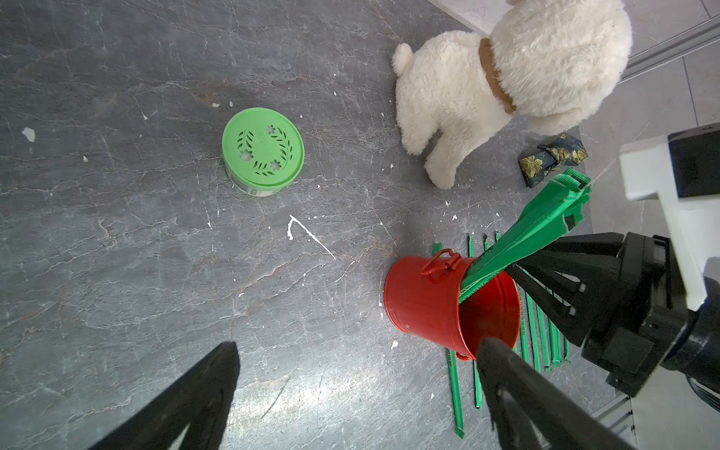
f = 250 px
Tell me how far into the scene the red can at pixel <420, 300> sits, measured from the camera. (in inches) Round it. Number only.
10
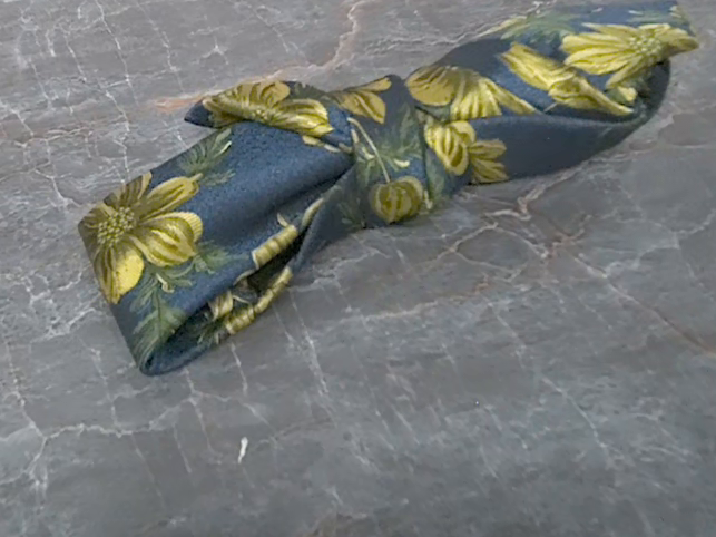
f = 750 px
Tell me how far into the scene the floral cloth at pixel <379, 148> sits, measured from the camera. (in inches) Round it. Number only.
8
